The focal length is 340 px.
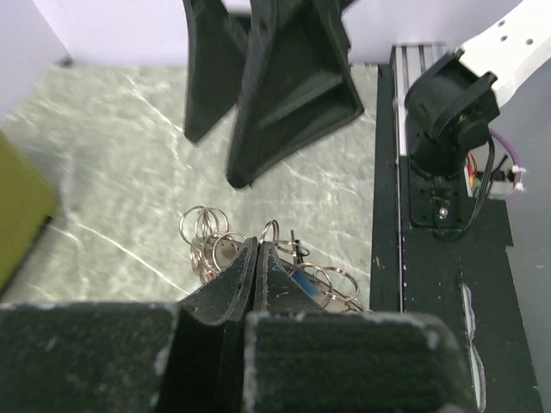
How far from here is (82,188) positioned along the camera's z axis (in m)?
0.525

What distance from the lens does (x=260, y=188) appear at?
1.577 ft

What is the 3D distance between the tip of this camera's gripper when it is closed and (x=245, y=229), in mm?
300

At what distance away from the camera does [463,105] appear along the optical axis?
0.332 metres

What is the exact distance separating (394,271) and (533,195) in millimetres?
207

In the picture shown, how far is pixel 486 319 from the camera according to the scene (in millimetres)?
346

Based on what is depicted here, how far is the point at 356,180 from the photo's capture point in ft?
1.539

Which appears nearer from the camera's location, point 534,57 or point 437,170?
point 534,57

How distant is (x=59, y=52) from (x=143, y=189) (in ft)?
1.620

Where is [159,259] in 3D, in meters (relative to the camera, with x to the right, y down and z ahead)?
(-0.149, 0.066, 0.438)

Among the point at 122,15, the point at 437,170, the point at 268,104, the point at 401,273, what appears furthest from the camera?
the point at 122,15

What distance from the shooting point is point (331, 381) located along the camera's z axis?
0.030 metres

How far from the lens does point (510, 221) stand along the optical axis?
1.321 feet

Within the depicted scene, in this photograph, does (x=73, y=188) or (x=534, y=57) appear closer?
(x=534, y=57)

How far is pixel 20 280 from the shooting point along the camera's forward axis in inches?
17.51

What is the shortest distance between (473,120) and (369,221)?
0.530ft

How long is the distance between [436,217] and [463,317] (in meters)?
0.120

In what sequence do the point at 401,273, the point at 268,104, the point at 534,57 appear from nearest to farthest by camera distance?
the point at 268,104, the point at 534,57, the point at 401,273

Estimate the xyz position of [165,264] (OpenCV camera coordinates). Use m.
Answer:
(-0.139, 0.072, 0.432)

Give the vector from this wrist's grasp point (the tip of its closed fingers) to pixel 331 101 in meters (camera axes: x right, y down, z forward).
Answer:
(0.036, -0.075, 0.030)

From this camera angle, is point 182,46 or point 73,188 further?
point 182,46

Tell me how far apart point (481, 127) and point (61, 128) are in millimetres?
667

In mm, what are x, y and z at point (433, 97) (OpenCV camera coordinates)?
(168, -117, 353)

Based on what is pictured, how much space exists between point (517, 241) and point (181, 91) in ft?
1.905

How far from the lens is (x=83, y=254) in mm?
456

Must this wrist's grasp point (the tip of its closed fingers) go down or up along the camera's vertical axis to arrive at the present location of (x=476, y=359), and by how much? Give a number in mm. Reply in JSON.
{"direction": "down", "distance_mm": 130}

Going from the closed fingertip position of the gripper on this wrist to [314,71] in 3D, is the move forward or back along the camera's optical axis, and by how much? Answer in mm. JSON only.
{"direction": "forward", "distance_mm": 19}
